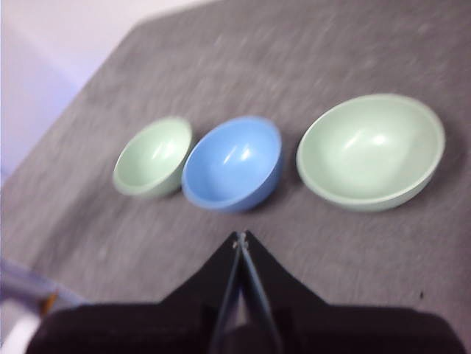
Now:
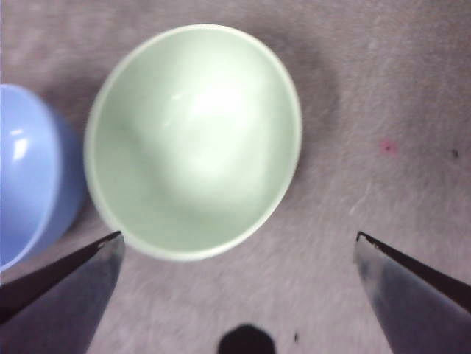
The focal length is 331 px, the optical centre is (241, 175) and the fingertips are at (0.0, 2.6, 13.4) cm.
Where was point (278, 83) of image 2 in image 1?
[428, 129]
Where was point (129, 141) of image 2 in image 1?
[316, 156]
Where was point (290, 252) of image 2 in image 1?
[423, 238]
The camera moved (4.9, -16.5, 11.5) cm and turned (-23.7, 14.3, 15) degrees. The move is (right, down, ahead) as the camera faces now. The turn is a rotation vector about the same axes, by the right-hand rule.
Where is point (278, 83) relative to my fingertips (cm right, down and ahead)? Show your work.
Same point in image 1: (428, 129)
Lens distortion: small
With the camera's turn undone = (428, 129) rotated by (23.7, -14.3, -15) degrees = (316, -57)
Disparity in y = -57 - 83 = -140 px
Pixels from centre = -57 - 175 = -232 px
Depth = (focal length × move down - pixels from centre × move ahead) / disparity = (331 × (-16.5) - (-232) × 11.5) / (-140) = (-5461.5 - (-2668)) / (-140) = -2793.5 / (-140) = 20.0 cm
Right of the camera = (x - centre x) × depth / focal length = (278 - 241) × 20.0 / 331 = 2.2 cm
Down from the camera = (y - centre y) × depth / focal length = (83 - 175) × 20.0 / 331 = -5.6 cm
Offset = (right, down, depth) - fingertips = (2.2, -5.6, 20.0) - (0.0, 2.6, 13.4) = (2.2, -8.2, 6.6) cm
Between the fingers? no
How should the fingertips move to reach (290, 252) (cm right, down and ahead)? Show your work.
Same point in image 1: (423, 238)
Lens distortion: small
With the camera's turn undone = (423, 238) rotated by (23.7, -14.3, -15) degrees = (322, 64)
Disparity in y = 64 - 252 = -188 px
Pixels from centre = 64 - 175 = -111 px
Depth = (focal length × move down - pixels from centre × move ahead) / disparity = (331 × (-16.5) - (-111) × 11.5) / (-188) = (-5461.5 - (-1276.5)) / (-188) = -4185 / (-188) = 22.3 cm
Right of the camera = (x - centre x) × depth / focal length = (290 - 241) × 22.3 / 331 = 3.3 cm
Down from the camera = (y - centre y) × depth / focal length = (252 - 175) × 22.3 / 331 = 5.2 cm
Offset = (right, down, depth) - fingertips = (3.3, 5.2, 22.3) - (0.0, 2.6, 13.4) = (3.3, 2.6, 8.9) cm
Between the fingers? no
